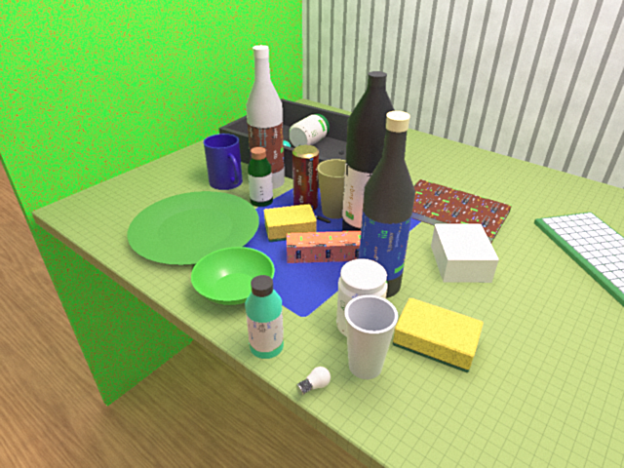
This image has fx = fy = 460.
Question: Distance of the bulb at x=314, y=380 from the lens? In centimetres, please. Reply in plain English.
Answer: I'd estimate 61.0cm.

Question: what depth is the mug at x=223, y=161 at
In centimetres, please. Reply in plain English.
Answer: 101.3cm.

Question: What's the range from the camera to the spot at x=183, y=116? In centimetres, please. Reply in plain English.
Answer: 119.6cm.

